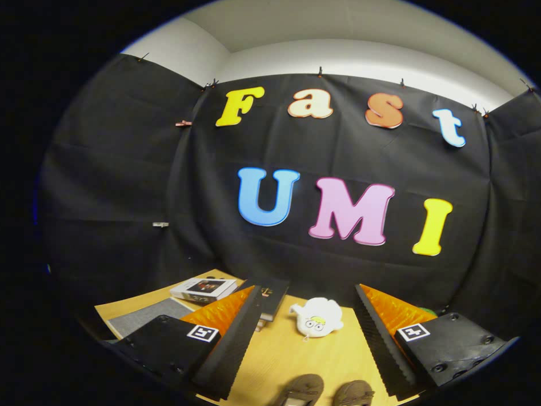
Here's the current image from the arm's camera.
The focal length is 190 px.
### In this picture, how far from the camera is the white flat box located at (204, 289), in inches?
It's roughly 24.1 inches from the lens.

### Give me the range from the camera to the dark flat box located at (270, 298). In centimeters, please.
It's 55.7 centimeters away.

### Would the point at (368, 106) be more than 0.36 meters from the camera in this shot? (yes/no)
Yes

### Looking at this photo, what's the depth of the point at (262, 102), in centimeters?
The point at (262, 102) sits about 98.8 centimeters away.

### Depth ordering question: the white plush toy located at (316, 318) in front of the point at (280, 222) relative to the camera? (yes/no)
Yes

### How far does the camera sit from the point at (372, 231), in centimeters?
72.1 centimeters or so.

